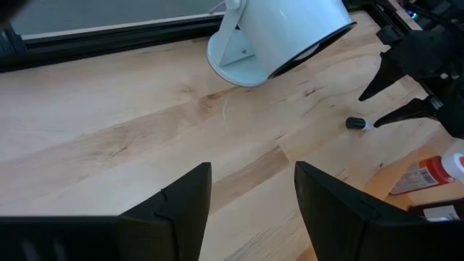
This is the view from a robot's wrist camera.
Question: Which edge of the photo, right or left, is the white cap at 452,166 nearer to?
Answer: Right

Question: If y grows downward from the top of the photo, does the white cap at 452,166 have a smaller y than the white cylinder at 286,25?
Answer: No

